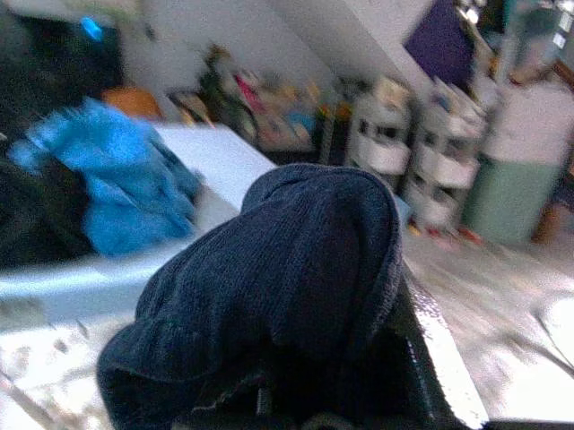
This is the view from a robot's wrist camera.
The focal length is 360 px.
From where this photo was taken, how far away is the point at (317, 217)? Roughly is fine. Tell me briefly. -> It's roughly 6 cm from the lens.
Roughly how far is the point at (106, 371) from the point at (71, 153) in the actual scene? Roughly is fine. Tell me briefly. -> approx 39 cm
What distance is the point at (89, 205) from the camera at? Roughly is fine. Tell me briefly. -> It's about 35 cm away.
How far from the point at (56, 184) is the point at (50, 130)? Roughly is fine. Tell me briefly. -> Close to 11 cm.
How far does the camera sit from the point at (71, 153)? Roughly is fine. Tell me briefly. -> It's 39 cm away.
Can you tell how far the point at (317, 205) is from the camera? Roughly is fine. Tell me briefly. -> Roughly 6 cm from the viewpoint.
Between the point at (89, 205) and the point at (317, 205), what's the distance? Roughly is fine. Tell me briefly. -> Somewhere around 35 cm.
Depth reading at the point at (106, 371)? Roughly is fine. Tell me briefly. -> Its depth is about 7 cm.
